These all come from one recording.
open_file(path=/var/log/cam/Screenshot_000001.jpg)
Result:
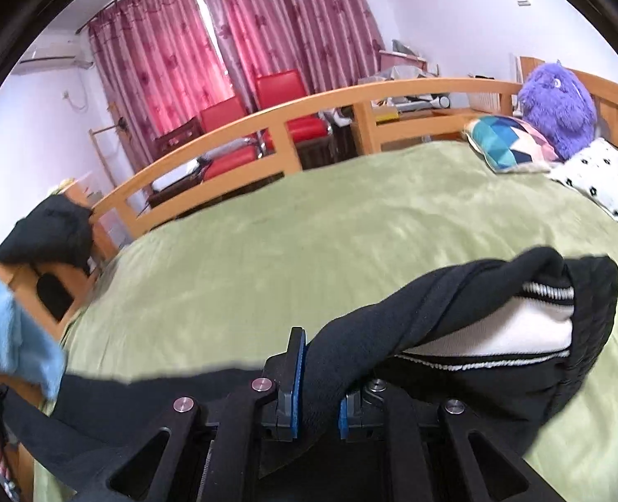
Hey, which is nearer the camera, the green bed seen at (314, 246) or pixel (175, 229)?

the green bed seen at (314, 246)

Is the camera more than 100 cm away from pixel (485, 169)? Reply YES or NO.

NO

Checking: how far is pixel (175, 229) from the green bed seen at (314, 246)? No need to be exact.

54 cm

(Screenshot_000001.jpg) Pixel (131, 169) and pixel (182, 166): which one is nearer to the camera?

pixel (182, 166)

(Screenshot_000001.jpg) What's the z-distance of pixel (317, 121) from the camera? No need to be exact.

145 cm

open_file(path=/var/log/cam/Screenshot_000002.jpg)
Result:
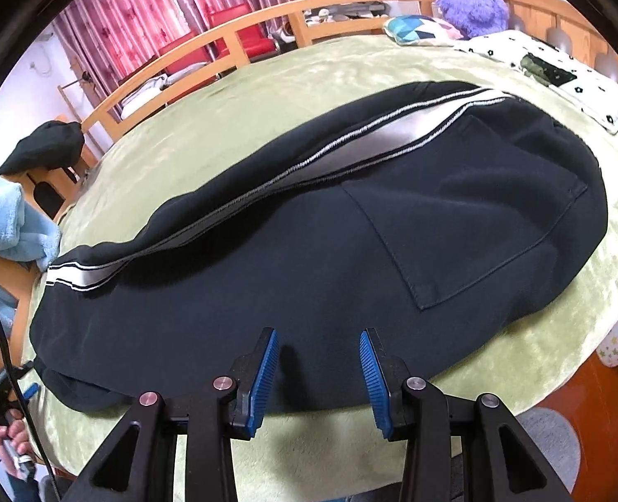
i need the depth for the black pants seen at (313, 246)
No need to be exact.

18 cm

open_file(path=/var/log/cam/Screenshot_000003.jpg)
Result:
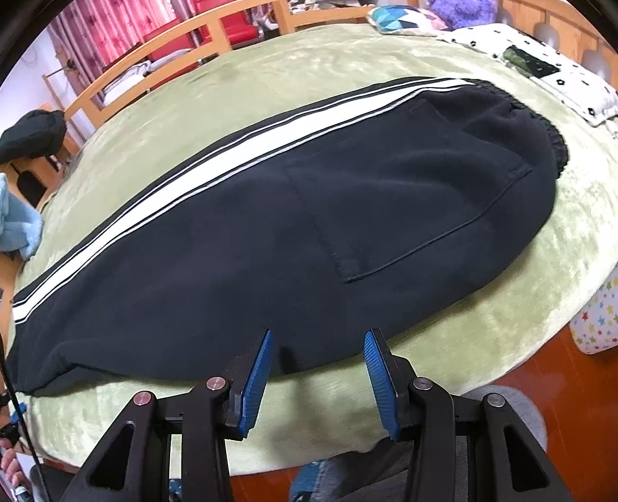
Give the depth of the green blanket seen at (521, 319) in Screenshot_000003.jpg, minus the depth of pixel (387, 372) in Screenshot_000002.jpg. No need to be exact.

5 cm

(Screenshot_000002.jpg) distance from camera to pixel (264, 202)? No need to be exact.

21 cm

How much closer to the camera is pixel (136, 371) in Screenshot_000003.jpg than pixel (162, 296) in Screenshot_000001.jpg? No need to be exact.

37 cm

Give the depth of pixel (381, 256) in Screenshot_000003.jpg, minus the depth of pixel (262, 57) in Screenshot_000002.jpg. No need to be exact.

-120 cm

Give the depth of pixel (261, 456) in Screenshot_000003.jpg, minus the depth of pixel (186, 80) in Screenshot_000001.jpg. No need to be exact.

-142 cm

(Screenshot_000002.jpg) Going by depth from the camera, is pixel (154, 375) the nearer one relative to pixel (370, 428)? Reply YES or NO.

NO

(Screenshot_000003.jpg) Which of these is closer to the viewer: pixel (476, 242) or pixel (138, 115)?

pixel (476, 242)

